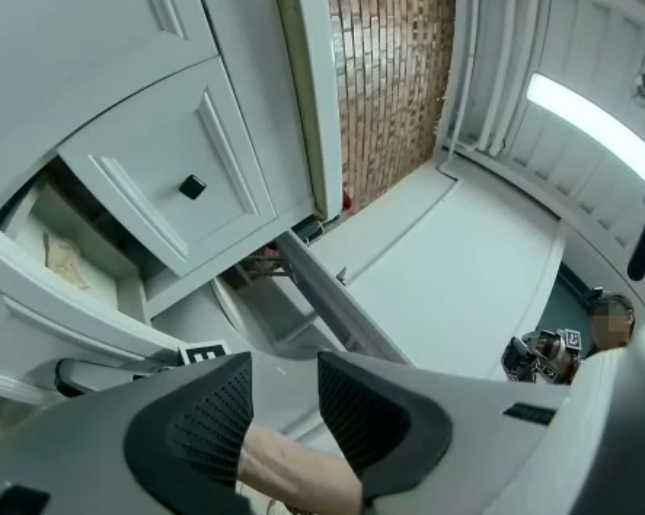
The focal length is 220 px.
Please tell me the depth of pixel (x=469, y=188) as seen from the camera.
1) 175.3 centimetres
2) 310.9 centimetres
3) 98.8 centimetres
1
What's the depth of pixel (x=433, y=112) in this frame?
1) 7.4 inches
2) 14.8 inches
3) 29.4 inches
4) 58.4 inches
4
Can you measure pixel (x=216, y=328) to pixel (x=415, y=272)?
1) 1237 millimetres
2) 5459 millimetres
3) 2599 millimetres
1
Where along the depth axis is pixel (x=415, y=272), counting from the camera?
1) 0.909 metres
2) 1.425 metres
2
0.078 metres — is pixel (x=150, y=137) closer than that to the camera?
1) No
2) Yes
1
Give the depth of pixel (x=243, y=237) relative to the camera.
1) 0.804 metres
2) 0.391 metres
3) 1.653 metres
2
